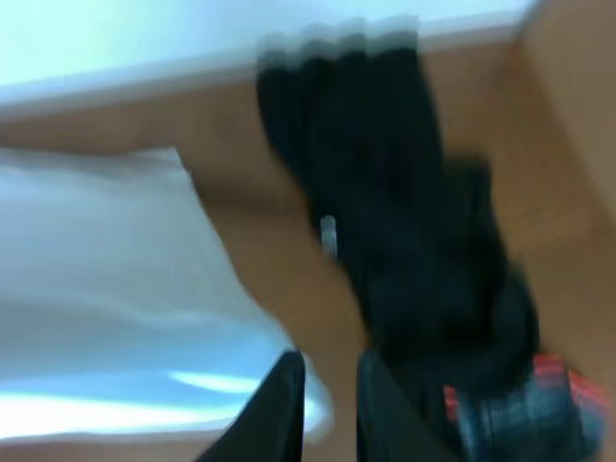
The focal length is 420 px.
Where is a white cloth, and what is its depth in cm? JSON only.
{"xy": [98, 336], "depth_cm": 40.2}
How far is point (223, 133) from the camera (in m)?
0.515
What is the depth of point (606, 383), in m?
0.479
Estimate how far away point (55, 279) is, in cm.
42.2
